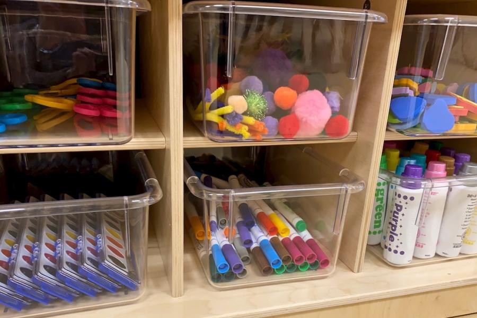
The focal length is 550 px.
I'd like to know which is nearer the camera: the pink pom pom located at (311,113) or the clear plastic storage bin located at (266,214). Return JSON. Answer: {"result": "pink pom pom"}
Checking: how far is the spot at (416,265) from my camera right now (centimeters)? Round it. Return JSON. Answer: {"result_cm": 73}
Can you tell if the purple marker located at (404,217) is more than 100 centimeters away from the camera? Return JSON. Answer: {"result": false}
Where along the depth axis is the bottle with pink cap located at (431,211), counting from the camera (centimeters)? Round it. Return JSON. Answer: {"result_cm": 70}
How far into the scene is the spot at (12,47), counting from the camera (centimeters)? Round it. Return JSON. Answer: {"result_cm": 60}
